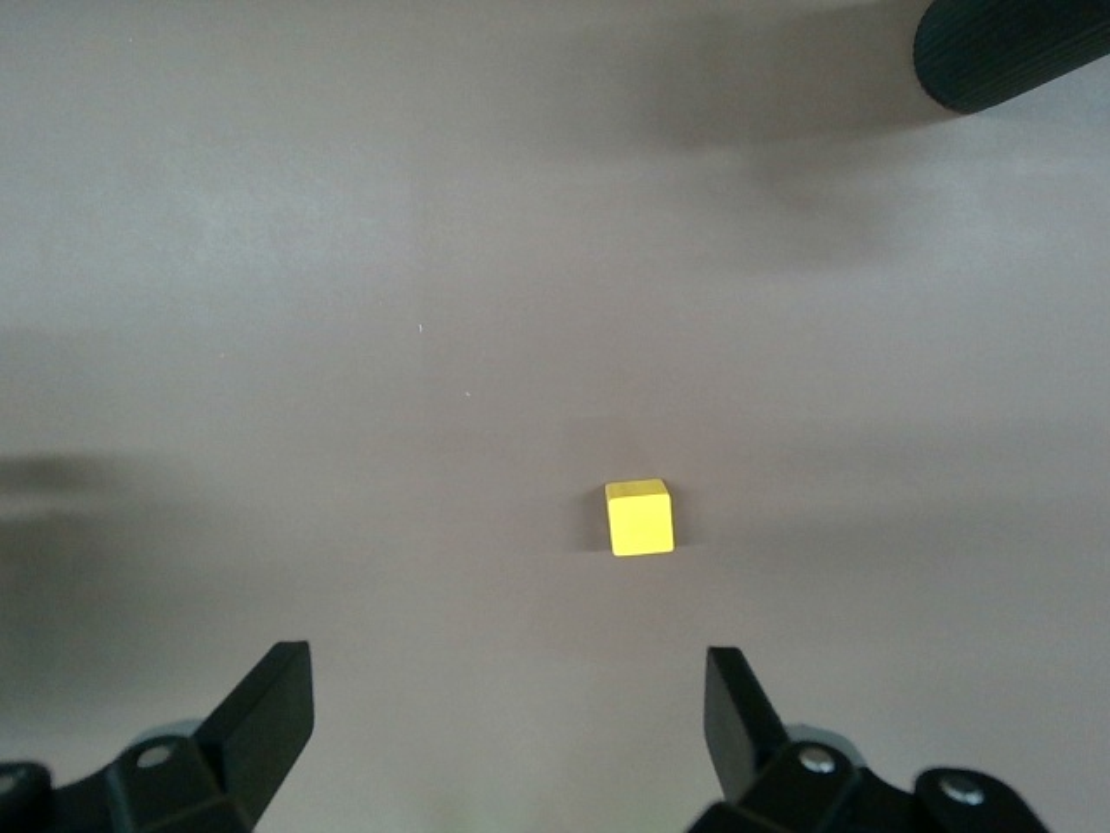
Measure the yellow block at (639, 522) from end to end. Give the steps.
Physical size ≈ 6.0 cm
Opposite edges: (636, 482), (643, 554)
Apparent size = √((643 - 636)² + (554 - 482)²) = 72 px
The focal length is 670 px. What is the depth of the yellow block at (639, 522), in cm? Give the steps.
Distance from the camera = focal length × physical size / apparent size = 670 × 6.0 / 72 = 55.8 cm
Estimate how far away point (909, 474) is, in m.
0.579
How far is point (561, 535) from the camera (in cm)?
59.5
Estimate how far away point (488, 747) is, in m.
0.633
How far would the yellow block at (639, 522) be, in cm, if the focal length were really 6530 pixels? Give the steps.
Distance from the camera = focal length × physical size / apparent size = 6530 × 6.0 / 72 = 544.2 cm
